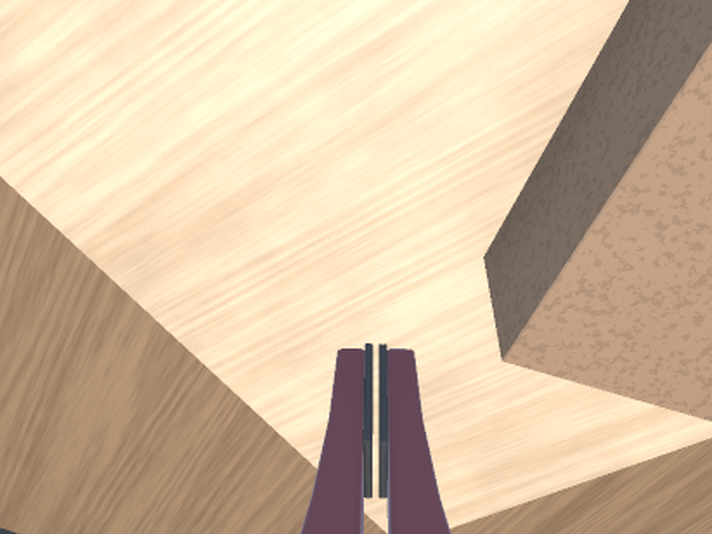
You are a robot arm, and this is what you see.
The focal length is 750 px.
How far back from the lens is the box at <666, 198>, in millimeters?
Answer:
About 272 millimeters
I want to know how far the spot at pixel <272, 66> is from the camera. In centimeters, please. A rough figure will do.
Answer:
About 33 centimeters
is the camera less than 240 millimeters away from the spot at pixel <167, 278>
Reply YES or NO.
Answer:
NO
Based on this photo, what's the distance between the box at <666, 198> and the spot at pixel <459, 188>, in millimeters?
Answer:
About 110 millimeters
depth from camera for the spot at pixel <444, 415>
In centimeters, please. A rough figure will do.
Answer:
About 46 centimeters
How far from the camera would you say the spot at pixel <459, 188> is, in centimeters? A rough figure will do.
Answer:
About 36 centimeters
